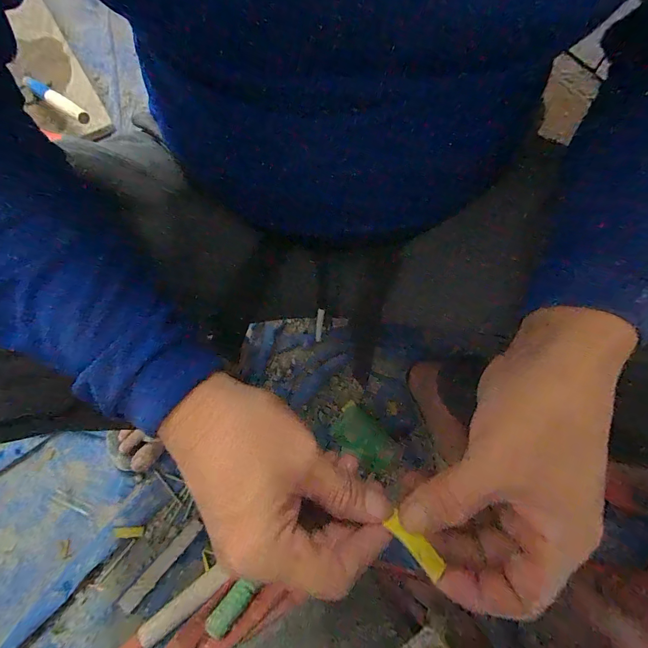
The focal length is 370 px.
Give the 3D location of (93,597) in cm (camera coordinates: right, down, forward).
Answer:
(-33.7, 39.9, 53.8)

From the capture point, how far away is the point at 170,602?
52.8 cm

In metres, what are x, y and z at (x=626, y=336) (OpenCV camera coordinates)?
(0.147, 0.006, 0.179)

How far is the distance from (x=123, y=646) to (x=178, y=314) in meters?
0.521

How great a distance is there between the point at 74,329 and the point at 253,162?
18.0 cm

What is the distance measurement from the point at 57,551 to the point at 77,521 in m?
0.046

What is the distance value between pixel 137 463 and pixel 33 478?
17.7cm

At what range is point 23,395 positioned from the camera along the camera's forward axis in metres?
0.244

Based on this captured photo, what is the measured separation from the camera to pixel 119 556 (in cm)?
55.4

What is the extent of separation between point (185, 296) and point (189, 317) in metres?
0.017

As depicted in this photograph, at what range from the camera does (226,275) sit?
30.3 centimetres

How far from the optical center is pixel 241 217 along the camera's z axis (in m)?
0.305

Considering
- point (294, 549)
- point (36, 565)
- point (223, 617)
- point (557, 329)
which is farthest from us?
point (36, 565)

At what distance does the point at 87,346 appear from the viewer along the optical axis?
260mm

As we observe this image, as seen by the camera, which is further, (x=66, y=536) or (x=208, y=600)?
(x=66, y=536)

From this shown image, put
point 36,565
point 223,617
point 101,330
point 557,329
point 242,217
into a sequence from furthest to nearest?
point 36,565, point 223,617, point 242,217, point 101,330, point 557,329

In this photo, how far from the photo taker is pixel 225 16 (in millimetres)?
249

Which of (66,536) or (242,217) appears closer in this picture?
(242,217)

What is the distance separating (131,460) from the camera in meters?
0.582

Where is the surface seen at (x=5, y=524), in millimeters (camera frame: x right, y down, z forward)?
(-488, 308, 566)

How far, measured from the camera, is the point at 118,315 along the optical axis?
10.73 inches

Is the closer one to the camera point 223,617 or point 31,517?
point 223,617

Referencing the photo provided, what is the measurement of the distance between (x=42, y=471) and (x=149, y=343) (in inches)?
19.76
